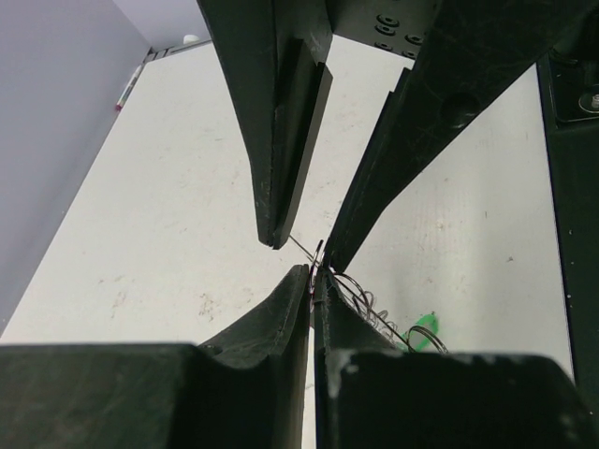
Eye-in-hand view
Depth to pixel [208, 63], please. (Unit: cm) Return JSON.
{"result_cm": 74.7}

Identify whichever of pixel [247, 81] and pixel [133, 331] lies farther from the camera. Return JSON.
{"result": "pixel [133, 331]"}

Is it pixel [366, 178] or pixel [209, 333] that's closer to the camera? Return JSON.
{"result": "pixel [366, 178]"}

